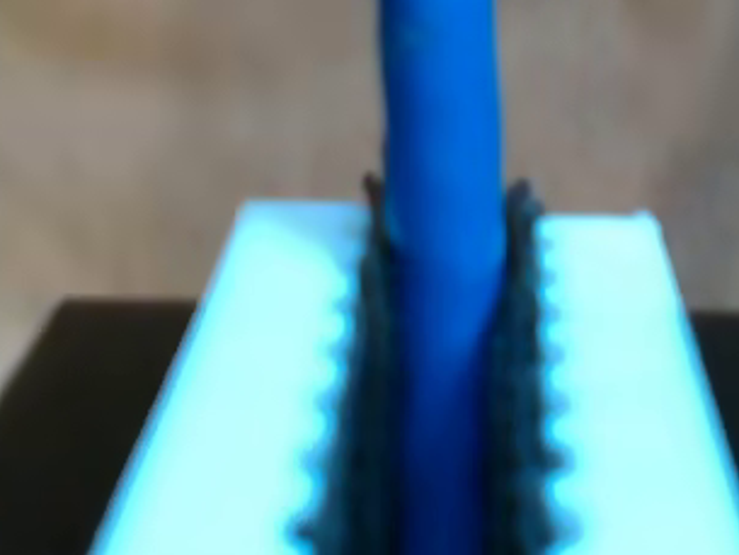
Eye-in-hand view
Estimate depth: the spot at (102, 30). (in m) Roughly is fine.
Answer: 0.22 m
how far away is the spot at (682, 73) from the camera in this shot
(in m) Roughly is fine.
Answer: 0.20 m
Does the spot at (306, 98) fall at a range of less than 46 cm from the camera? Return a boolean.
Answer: true
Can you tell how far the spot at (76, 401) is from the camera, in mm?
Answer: 88 mm
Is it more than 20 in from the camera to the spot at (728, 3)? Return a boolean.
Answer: false
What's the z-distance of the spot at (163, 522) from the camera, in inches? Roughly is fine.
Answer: 3 in
